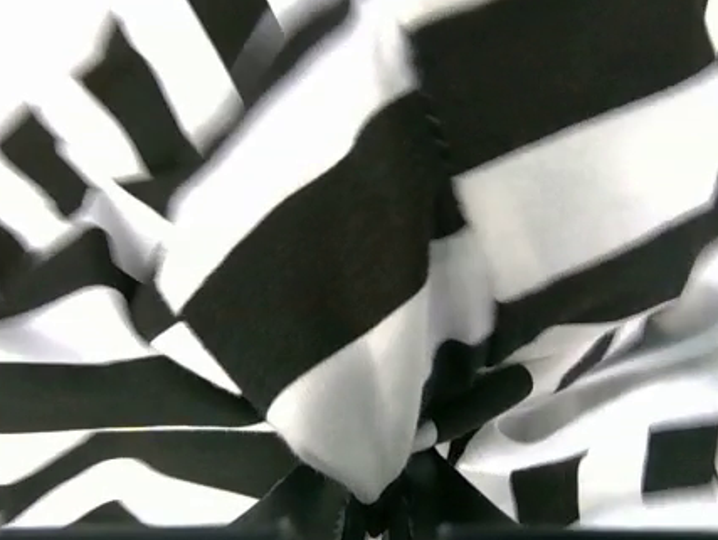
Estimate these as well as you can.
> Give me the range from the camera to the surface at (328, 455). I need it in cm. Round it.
10 centimeters
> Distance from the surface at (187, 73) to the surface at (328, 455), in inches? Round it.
5 inches
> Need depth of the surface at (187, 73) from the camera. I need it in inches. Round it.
8 inches
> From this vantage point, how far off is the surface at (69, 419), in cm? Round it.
22 centimeters
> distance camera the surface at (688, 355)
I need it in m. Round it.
0.19 meters
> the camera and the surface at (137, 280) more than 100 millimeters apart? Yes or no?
yes
